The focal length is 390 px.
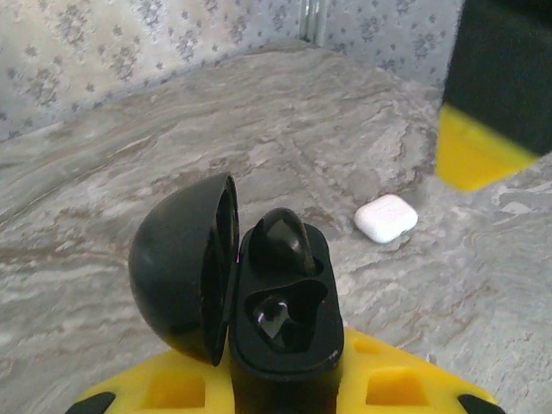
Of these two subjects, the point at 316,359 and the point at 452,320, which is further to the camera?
the point at 452,320

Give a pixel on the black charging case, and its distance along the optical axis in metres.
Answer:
(284, 311), 0.074 metres

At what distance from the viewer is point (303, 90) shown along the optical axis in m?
0.61

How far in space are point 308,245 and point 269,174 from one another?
1.190 ft

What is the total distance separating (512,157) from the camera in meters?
0.13

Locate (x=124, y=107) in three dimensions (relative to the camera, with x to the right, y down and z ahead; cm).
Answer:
(-20.8, -13.6, 53.7)

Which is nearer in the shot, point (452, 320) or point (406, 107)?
point (452, 320)

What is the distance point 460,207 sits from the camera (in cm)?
42.2

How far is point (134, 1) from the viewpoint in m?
0.53

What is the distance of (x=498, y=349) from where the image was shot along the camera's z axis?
297 millimetres

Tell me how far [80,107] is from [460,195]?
50.9 cm

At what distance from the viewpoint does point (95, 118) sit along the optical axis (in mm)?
512

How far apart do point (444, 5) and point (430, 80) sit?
128 mm

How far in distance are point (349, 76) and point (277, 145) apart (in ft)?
0.84

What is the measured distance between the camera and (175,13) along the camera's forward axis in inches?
23.28

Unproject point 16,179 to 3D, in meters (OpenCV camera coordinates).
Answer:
(-0.276, -0.029, 0.413)

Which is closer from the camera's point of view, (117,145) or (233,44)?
(117,145)

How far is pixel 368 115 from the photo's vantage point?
1.839 ft
